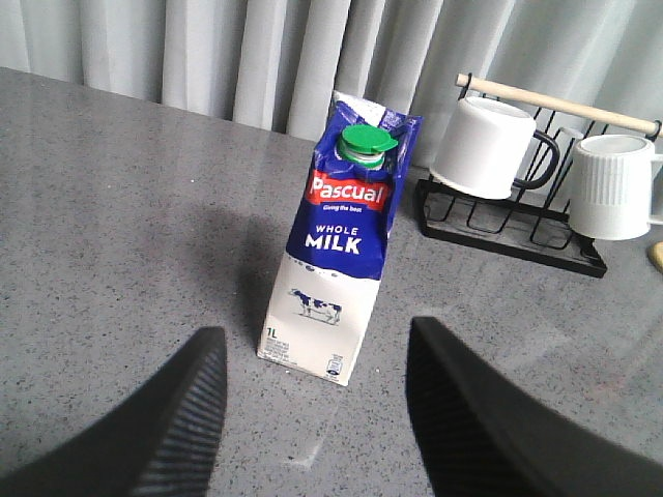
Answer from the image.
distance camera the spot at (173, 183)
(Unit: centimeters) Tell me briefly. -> The spot at (173, 183) sits 58 centimeters from the camera.
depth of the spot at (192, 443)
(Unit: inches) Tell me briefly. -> The camera sees the spot at (192, 443) at a depth of 3 inches.
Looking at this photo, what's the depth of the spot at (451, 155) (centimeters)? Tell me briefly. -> The spot at (451, 155) sits 56 centimeters from the camera.
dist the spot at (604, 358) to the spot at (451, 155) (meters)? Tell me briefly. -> The spot at (604, 358) and the spot at (451, 155) are 0.25 meters apart.
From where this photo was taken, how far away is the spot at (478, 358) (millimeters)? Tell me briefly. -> In this image, the depth of the spot at (478, 358) is roughly 95 millimeters.
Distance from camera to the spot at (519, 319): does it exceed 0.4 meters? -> yes
